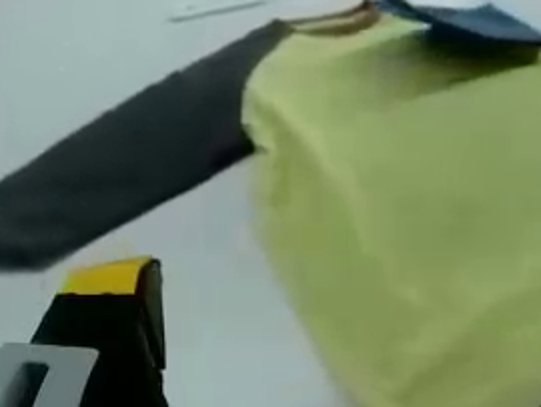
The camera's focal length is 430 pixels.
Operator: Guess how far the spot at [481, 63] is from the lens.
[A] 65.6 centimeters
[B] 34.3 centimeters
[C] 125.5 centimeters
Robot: [B] 34.3 centimeters
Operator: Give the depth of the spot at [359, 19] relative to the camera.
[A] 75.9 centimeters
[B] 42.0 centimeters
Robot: [B] 42.0 centimeters
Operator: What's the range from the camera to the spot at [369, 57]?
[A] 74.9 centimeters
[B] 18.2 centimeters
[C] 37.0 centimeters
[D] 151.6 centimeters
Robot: [C] 37.0 centimeters
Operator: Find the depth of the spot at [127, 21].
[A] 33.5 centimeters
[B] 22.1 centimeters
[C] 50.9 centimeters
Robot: [C] 50.9 centimeters
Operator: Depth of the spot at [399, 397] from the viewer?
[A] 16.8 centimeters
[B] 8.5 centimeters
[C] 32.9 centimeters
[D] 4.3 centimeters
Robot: [A] 16.8 centimeters
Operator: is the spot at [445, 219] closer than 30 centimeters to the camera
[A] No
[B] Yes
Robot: [B] Yes
